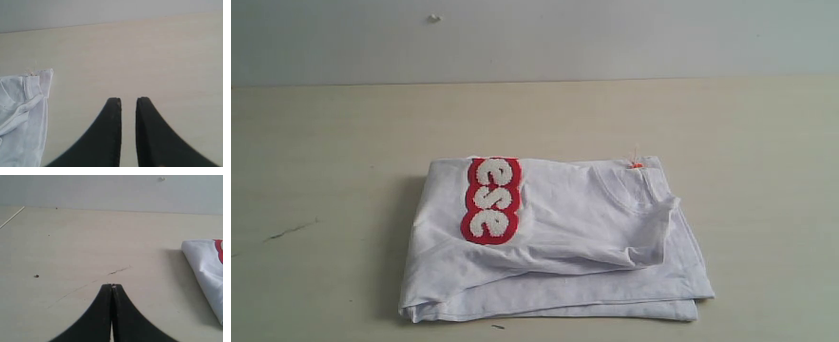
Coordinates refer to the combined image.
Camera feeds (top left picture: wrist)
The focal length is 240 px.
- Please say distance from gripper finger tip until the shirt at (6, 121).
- 27.0 centimeters
